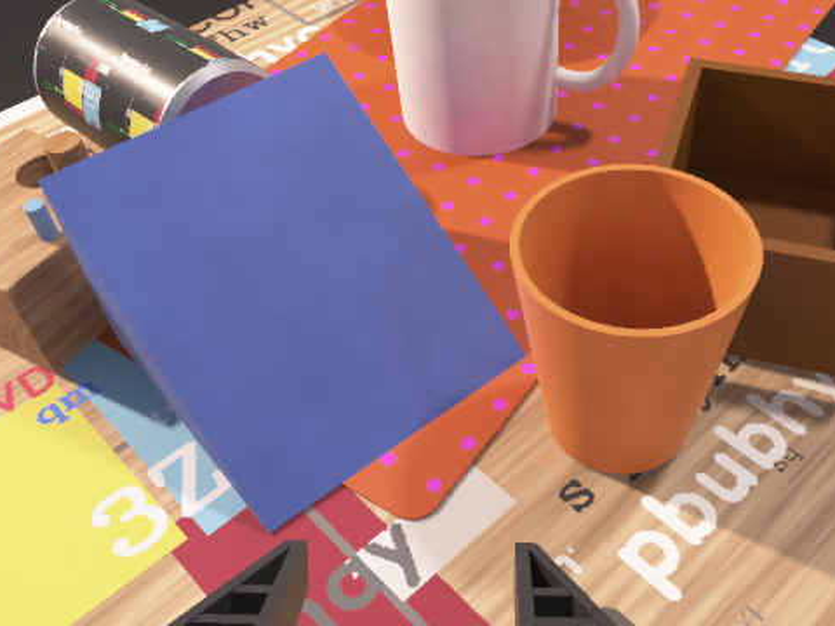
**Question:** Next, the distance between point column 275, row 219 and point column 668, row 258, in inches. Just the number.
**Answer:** 6

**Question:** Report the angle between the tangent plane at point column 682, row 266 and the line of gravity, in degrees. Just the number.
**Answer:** 8

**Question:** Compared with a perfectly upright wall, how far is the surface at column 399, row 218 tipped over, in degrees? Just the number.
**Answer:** 55

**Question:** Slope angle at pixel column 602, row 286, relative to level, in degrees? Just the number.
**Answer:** 82

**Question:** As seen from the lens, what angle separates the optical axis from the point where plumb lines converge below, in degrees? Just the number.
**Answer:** 43

